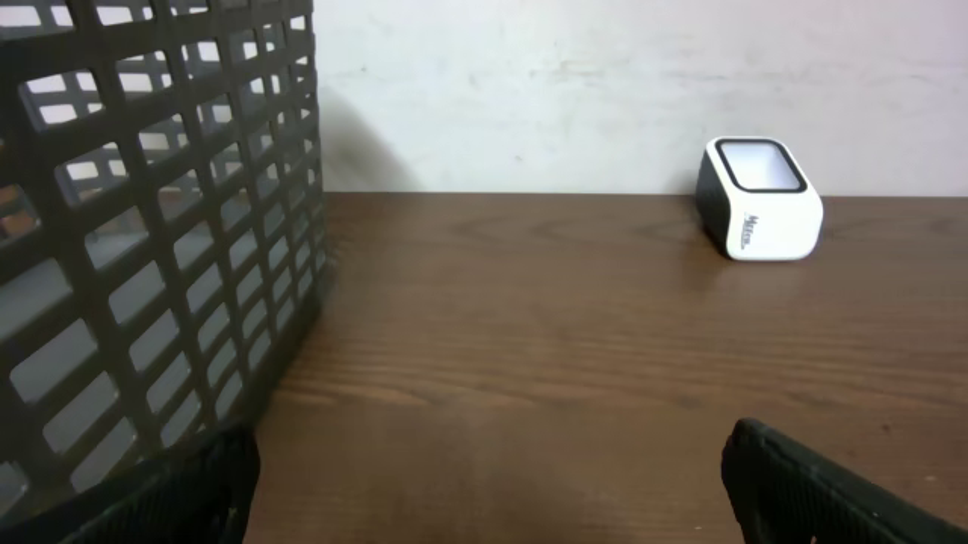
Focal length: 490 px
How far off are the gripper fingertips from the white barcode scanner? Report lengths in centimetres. about 44.4 centimetres
